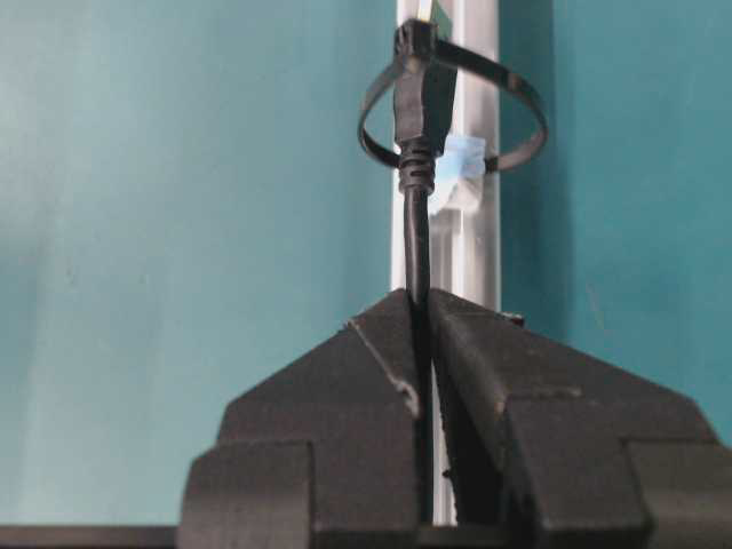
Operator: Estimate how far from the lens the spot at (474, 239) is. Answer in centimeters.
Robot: 20.4 centimeters
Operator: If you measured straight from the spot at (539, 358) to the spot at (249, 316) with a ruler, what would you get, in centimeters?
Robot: 14.1 centimeters
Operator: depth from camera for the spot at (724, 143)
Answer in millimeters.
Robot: 229 millimeters
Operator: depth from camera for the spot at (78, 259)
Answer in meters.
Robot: 0.234 meters
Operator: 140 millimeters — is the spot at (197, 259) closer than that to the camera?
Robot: no
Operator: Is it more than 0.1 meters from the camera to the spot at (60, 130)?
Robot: yes
